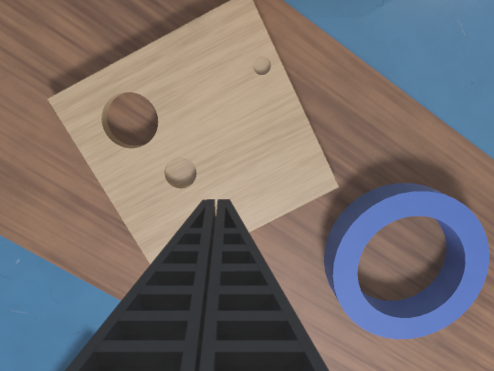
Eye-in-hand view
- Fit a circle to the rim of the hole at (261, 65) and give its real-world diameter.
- 1 centimetre
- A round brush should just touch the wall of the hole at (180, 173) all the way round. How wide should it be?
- 2 centimetres
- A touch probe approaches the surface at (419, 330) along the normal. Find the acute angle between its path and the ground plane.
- 90°
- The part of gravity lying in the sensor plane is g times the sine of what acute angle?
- 14°
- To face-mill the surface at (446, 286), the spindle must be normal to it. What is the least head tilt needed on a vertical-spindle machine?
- 90°
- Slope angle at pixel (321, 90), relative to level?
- 0°
